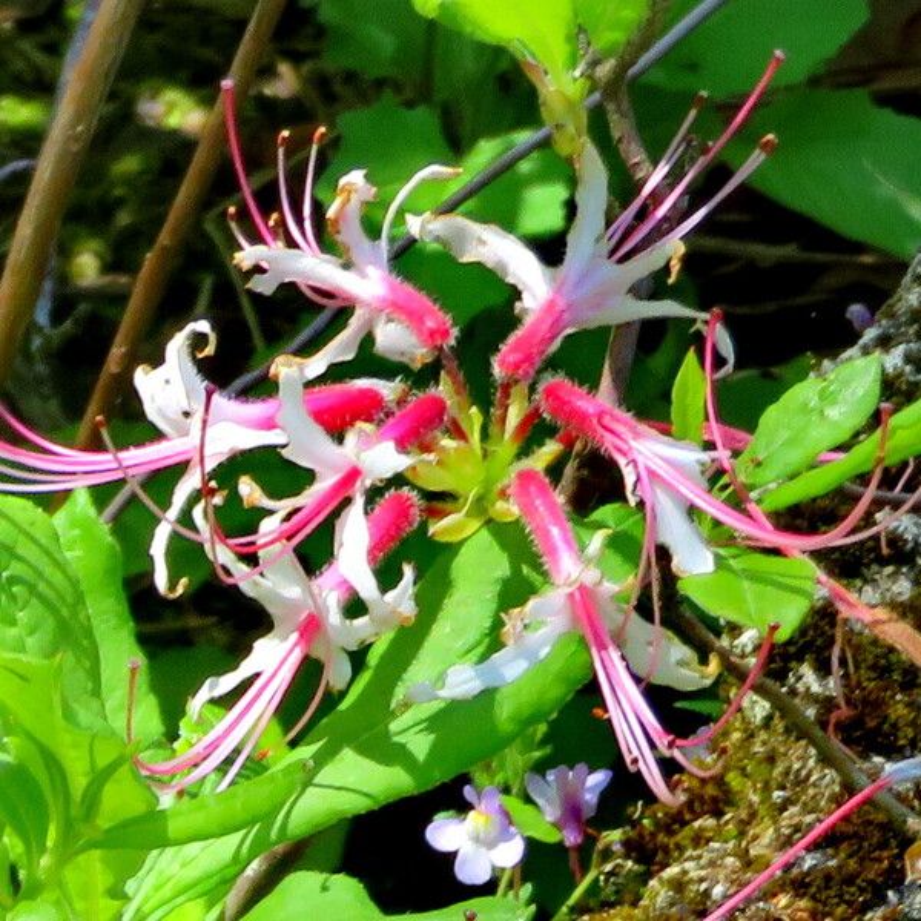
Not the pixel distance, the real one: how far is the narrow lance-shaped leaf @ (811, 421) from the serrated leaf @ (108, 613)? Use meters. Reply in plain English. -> The distance is about 0.12m.
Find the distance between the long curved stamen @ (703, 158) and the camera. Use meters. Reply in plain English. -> Close to 0.40m.
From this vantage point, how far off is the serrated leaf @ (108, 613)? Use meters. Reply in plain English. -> I'd estimate 0.42m.
